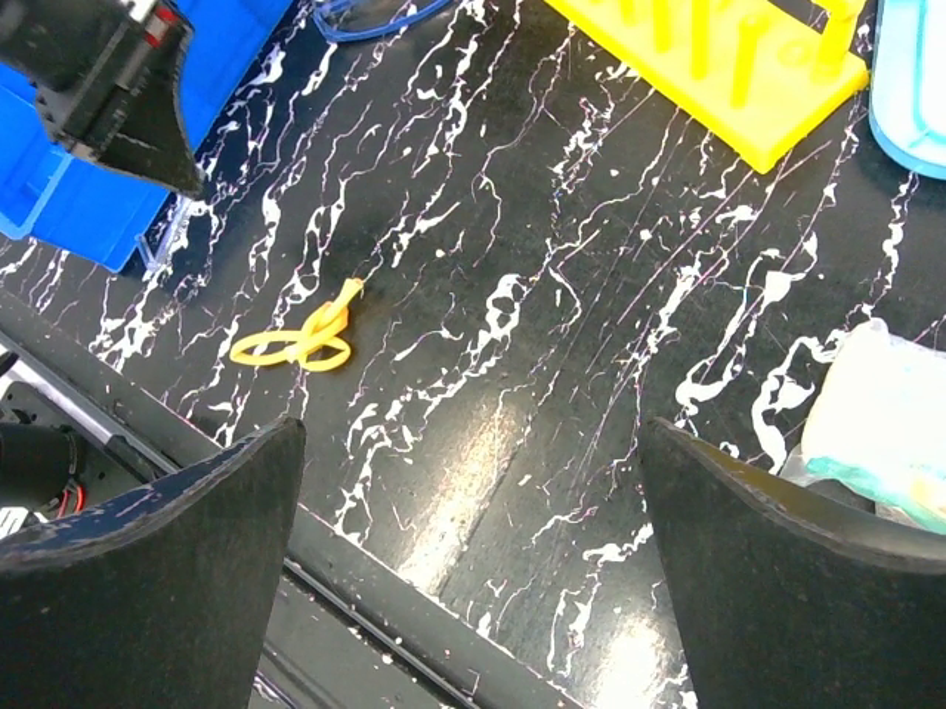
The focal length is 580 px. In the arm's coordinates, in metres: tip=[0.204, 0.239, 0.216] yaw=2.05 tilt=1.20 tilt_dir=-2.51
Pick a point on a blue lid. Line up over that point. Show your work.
Blue lid: pixel (908, 96)
Going straight down, the gripper lands at: (602, 491)
Gap right in the picture ≈ 0.185 m
Gap up in the picture ≈ 0.204 m
Picture right, in the arm's axes = (cos(yaw), sin(yaw)) = (cos(2.05), sin(2.05)) = (-0.461, 0.887)
Picture up, in the arm's axes = (-sin(yaw), cos(yaw)) = (-0.887, -0.461)
Move = gap right × picture right + gap up × picture up = 0.185 × (-0.461, 0.887) + 0.204 × (-0.887, -0.461) = (-0.266, 0.070) m
New position = tip + move = (0.204, 0.239) + (-0.266, 0.070) = (-0.062, 0.309) m
Length of the move = √((-0.266)² + 0.070²) = 0.275 m
Lined up to begin with (within 0.02 m)? 0.275 ≥ 0.02, so no
